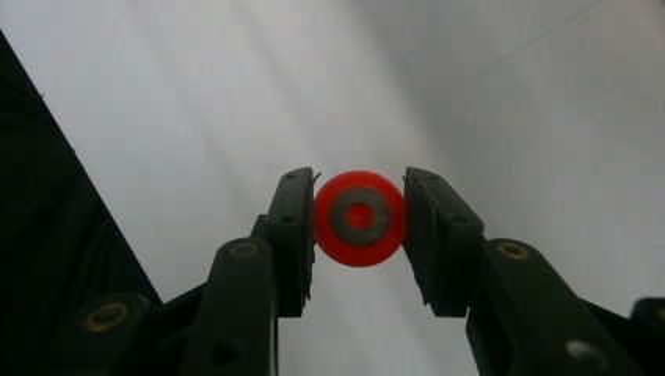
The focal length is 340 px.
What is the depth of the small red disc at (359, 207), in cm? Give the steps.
Actual size ≈ 2.7 cm
Edge pixels: (359, 171), (359, 267)
Size in pixels = 267 − 171 = 96 px
Distance from the camera = focal length × actual size ÷ size in pixels = 340 × 2.7 ÷ 96 = 9.6 cm
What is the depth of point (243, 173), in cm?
19.2
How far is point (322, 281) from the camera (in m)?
0.191
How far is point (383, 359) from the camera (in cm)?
19.0
